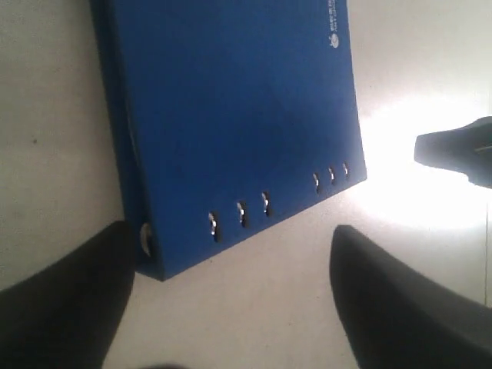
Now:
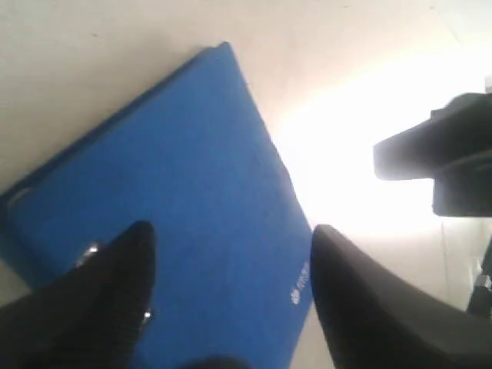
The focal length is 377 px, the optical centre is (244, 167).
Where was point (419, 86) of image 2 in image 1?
[484, 53]
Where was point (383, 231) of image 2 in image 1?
[432, 169]
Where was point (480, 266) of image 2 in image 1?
out of view
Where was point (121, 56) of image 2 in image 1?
out of view
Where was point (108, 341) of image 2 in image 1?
on the gripper
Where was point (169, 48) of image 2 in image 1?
out of view
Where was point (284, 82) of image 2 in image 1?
out of view
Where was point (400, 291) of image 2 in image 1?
on the gripper
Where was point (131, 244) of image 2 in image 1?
on the gripper
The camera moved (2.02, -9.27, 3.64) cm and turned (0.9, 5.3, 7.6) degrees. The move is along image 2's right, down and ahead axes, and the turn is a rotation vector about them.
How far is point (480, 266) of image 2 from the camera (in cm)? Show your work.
Same point in image 1: out of view, so can't triangulate
Depth ≈ 102.5 cm
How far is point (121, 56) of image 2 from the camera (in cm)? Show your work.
Same point in image 1: out of view, so can't triangulate
Depth ≈ 19.6 cm
